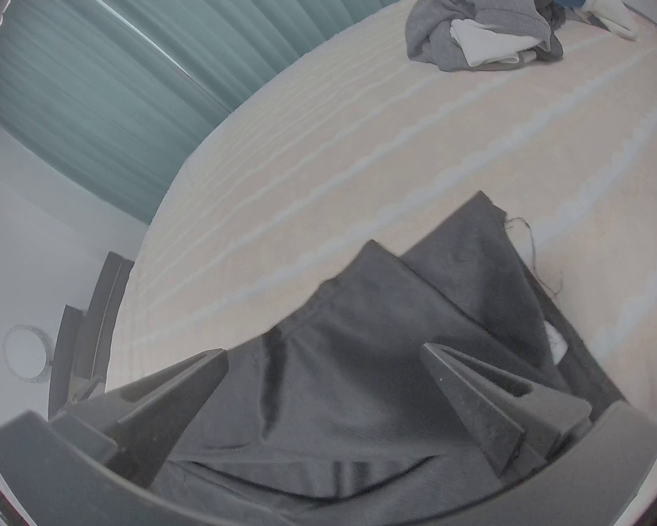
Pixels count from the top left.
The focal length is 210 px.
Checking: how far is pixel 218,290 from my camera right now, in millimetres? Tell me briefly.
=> From the viewpoint of this photo, pixel 218,290 is 261 millimetres away.
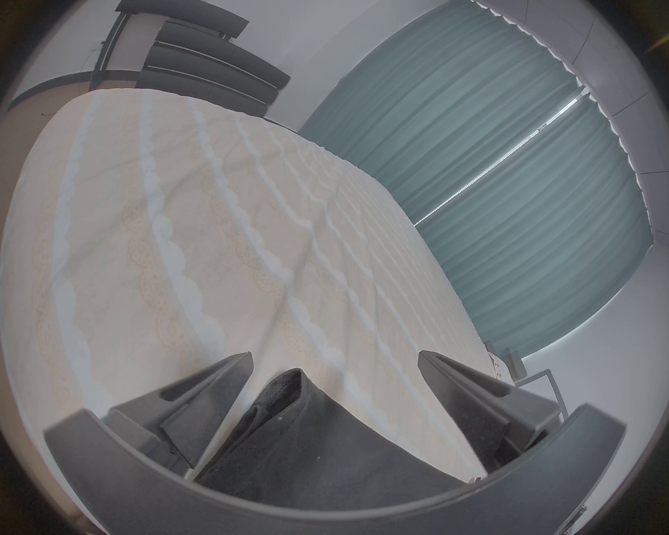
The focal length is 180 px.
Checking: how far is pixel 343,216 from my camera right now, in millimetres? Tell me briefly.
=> From the viewpoint of this photo, pixel 343,216 is 333 millimetres away.
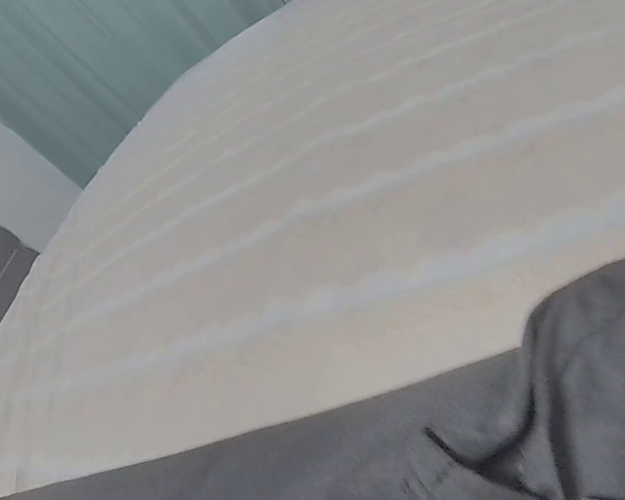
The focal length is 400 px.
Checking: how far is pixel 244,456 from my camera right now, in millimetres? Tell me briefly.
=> From the viewpoint of this photo, pixel 244,456 is 162 millimetres away.
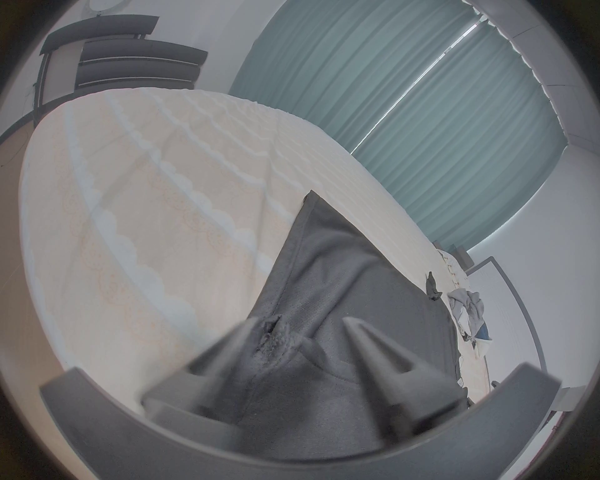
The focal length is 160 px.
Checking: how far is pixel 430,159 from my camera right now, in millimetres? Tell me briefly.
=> From the viewpoint of this photo, pixel 430,159 is 1145 millimetres away.
